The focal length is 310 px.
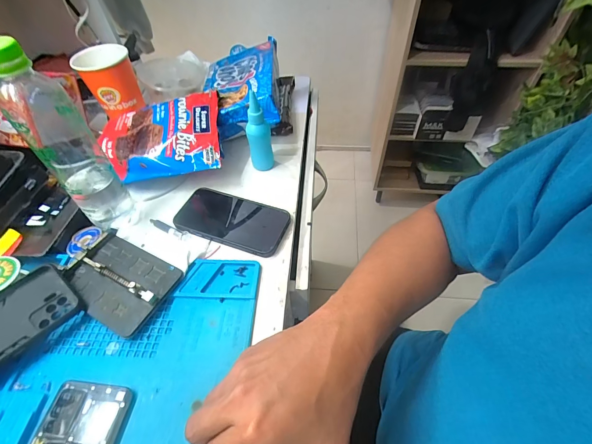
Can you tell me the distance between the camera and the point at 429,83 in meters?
1.14

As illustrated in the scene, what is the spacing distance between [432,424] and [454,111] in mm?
932

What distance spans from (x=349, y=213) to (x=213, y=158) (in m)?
1.04

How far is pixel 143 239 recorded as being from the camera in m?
0.42

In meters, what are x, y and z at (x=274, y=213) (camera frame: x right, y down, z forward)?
(-0.030, -0.012, 0.425)

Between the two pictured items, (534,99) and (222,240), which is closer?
(222,240)

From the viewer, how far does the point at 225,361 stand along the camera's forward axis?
31.0cm

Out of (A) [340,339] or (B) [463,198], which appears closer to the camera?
(A) [340,339]

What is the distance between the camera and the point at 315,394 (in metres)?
0.22

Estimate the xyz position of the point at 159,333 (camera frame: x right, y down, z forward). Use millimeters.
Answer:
(-147, 119, 335)

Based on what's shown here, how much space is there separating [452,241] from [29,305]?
1.530 feet

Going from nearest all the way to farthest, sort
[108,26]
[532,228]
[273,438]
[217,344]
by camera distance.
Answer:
[273,438], [532,228], [217,344], [108,26]

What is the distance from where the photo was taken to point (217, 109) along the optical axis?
1.598ft

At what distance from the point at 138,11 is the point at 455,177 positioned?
1.36 meters

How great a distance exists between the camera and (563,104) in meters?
0.83

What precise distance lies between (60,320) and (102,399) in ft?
0.34

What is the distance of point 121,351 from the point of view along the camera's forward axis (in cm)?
32.5

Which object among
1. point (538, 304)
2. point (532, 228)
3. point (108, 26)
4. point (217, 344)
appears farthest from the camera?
point (108, 26)

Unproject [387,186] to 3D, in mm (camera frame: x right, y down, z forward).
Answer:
(404, -155, 1373)

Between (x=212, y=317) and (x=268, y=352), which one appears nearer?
(x=268, y=352)

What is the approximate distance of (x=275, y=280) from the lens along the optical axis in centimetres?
37.4

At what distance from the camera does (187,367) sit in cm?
30.9

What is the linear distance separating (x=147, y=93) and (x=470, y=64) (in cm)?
85.4
